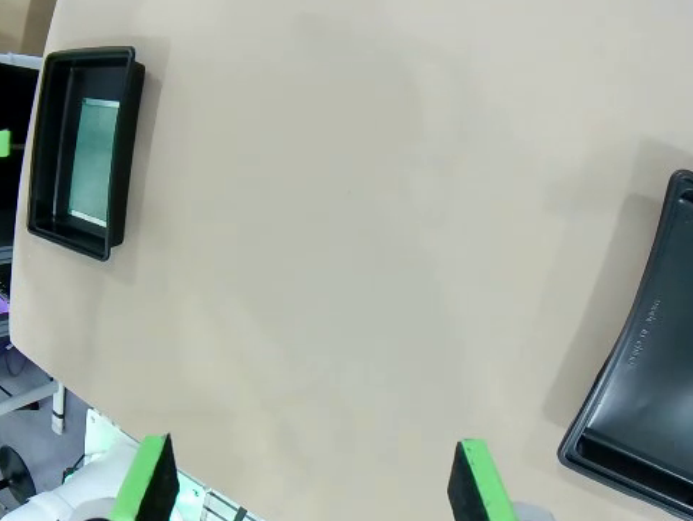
The surface at <652, 156> or the laid BCB near <94, 144>: which one is nearer the camera?
Answer: the surface at <652, 156>
I'd like to know which is nearer the camera: the surface at <470, 9> or the surface at <148, 87>.
Answer: the surface at <470, 9>
How far apart, point to point, are the surface at <240, 242> and the laid BCB near <94, 144>, in centimeters?
Answer: 19.5 centimetres
Could you estimate how far the surface at <294, 501> is from the camera, in centimeters?
Answer: 40.1 centimetres
